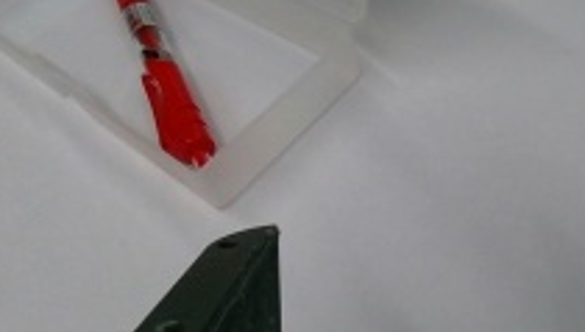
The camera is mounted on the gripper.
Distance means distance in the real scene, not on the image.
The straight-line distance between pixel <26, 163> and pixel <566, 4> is 197 millimetres.
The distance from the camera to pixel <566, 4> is 204 millimetres.
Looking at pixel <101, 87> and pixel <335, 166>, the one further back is pixel <101, 87>.
